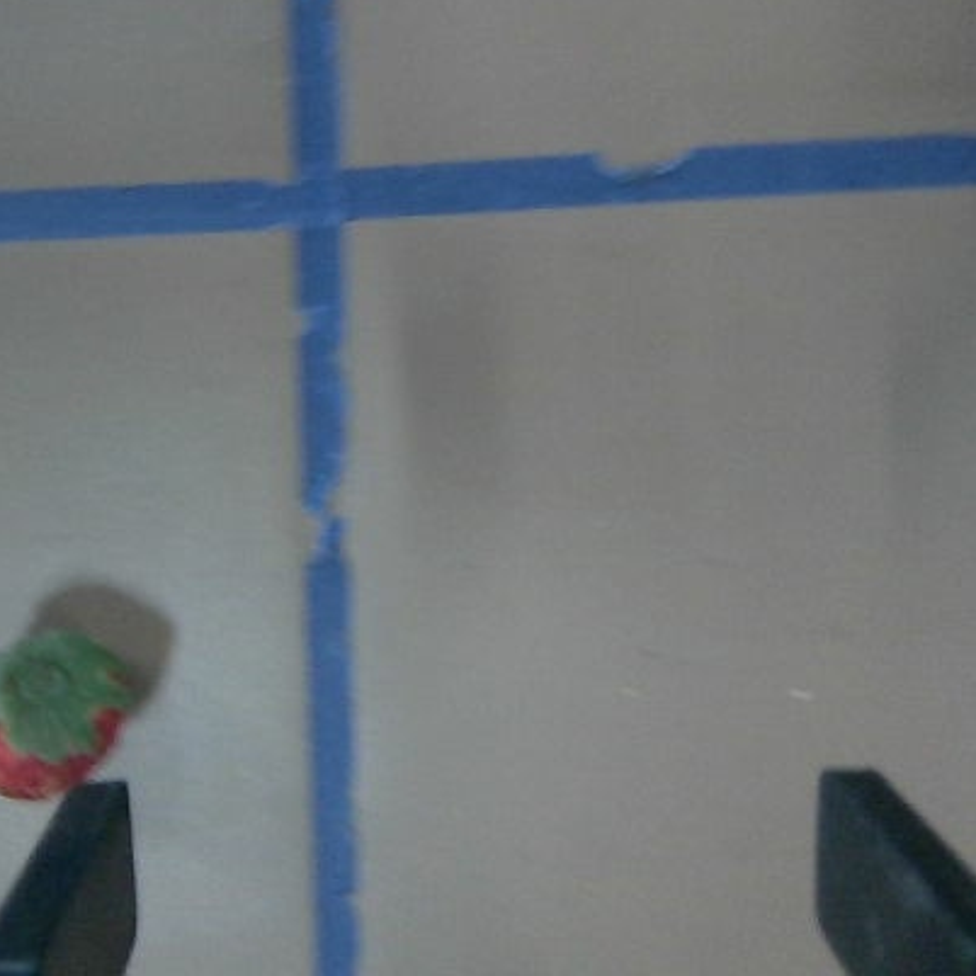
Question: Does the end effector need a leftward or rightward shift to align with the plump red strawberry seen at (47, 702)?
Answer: For the plump red strawberry seen at (47, 702), it's left.

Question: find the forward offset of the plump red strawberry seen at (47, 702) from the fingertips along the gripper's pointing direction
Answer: Something like 4.8 centimetres.

